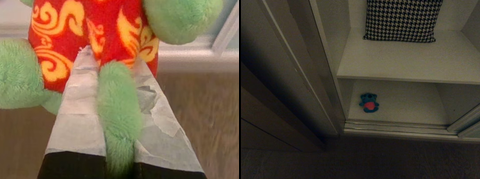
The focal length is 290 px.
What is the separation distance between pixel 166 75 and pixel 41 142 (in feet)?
1.24

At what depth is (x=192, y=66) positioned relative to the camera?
0.79 metres

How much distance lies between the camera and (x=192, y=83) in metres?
0.80

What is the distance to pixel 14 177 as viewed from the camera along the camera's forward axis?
68.7 centimetres

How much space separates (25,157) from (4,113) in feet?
0.45

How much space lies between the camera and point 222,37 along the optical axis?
68.7 cm

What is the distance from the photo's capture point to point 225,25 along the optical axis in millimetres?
654

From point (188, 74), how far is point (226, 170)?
256 mm

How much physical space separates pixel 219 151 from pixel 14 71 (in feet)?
2.26

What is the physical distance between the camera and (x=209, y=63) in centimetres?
77.9

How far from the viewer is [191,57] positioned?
2.475ft

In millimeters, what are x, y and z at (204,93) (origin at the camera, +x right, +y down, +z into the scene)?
(221, 10, 790)

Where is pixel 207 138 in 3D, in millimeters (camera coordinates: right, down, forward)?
(215, 120, 746)

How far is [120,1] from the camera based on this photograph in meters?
0.13

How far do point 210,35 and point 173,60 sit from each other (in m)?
0.11

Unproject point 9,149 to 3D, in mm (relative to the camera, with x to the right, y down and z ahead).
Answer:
(-282, 154, 712)

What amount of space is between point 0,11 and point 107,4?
751 mm

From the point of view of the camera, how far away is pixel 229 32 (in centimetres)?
65.6
